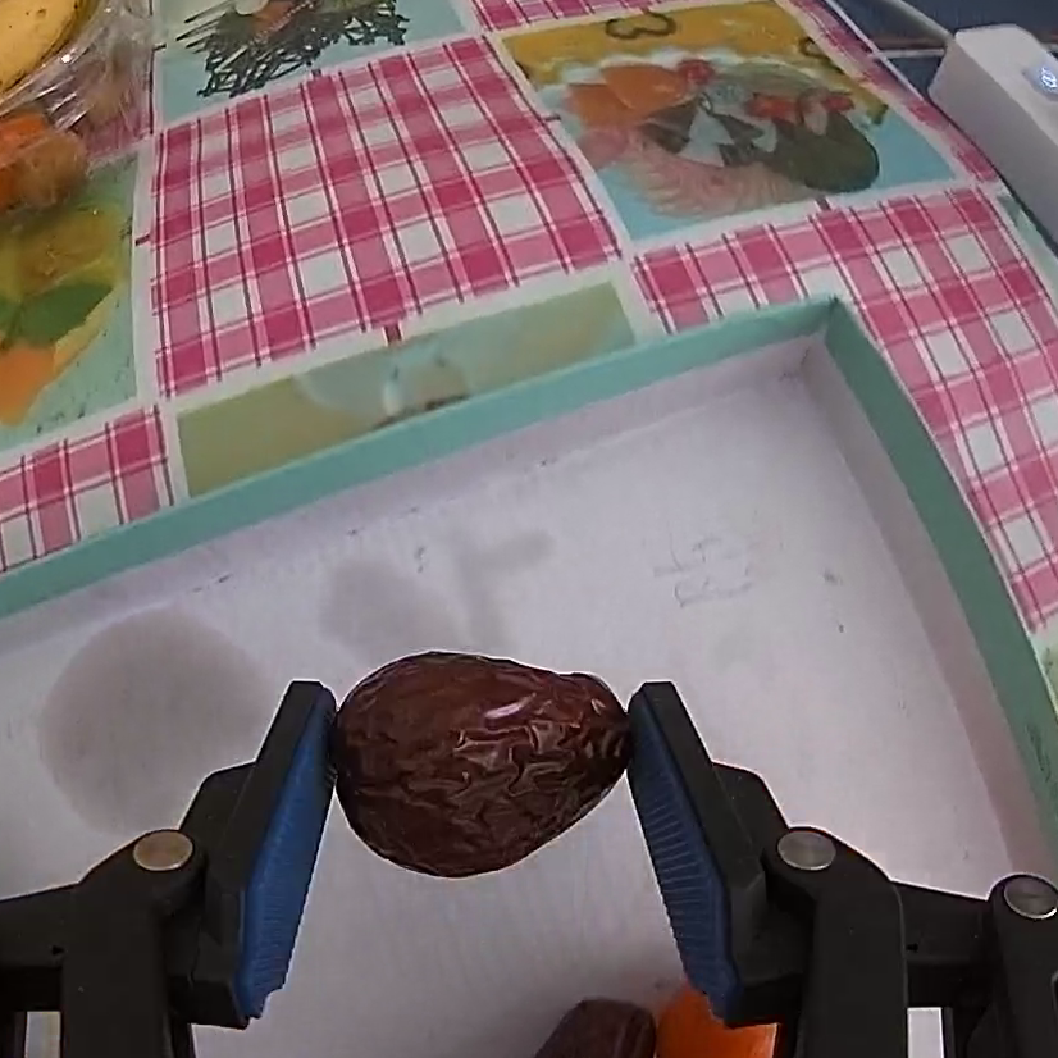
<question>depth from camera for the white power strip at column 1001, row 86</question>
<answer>~19.2 cm.</answer>
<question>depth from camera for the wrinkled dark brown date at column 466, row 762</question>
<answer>~10.5 cm.</answer>
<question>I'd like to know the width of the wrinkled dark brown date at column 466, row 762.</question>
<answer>~4.1 cm.</answer>
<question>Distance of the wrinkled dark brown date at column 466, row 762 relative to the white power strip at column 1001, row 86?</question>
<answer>~26.3 cm.</answer>
